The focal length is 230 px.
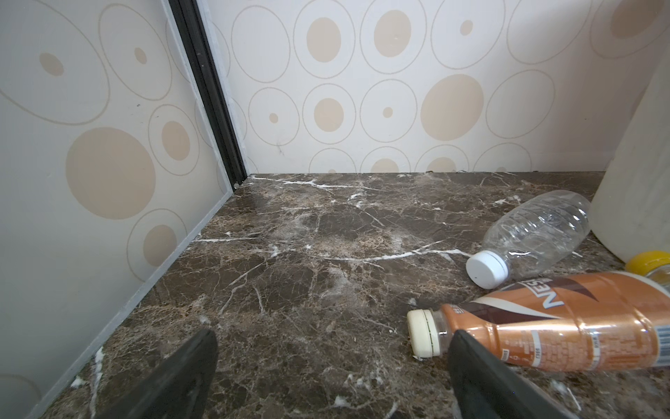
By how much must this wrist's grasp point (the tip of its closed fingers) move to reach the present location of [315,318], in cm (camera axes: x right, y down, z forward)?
(-1.6, 4.7, 13.2)

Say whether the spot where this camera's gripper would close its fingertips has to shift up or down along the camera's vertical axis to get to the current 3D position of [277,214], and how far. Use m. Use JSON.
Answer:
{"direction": "up", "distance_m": 0.044}

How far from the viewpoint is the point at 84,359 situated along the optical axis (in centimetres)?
25.6

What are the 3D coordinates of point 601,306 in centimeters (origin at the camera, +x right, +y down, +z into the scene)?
(17.4, 5.8, 15.1)

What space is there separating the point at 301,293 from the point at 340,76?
0.350 meters

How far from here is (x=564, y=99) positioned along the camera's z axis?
393mm

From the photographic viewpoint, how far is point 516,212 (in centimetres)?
26.9

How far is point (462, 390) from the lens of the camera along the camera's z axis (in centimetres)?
8.5

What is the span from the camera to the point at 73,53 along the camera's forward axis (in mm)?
250

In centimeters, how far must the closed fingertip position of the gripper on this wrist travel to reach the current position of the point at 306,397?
11.7

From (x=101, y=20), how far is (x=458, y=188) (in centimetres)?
52.5

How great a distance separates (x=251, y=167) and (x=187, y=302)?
333mm

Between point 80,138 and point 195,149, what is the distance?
0.176m

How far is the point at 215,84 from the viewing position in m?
0.432

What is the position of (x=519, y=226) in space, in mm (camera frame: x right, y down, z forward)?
(205, 17, 256)

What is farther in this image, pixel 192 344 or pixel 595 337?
pixel 595 337

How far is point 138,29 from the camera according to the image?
1.051 feet

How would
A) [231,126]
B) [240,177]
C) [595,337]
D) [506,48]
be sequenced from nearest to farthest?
[595,337], [506,48], [231,126], [240,177]

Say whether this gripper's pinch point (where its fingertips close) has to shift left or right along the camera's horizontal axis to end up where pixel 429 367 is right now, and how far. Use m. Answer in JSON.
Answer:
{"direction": "right", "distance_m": 0.077}

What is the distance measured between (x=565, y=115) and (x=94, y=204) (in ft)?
2.310

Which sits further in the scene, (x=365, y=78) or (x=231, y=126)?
(x=231, y=126)

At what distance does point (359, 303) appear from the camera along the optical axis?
235mm

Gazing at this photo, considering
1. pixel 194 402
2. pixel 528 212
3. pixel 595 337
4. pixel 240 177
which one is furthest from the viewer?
pixel 240 177

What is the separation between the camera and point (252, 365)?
0.196 m

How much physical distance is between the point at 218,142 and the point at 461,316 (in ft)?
1.594

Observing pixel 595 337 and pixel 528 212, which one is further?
pixel 528 212

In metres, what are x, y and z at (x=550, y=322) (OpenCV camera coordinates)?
(0.143, 0.069, 0.154)
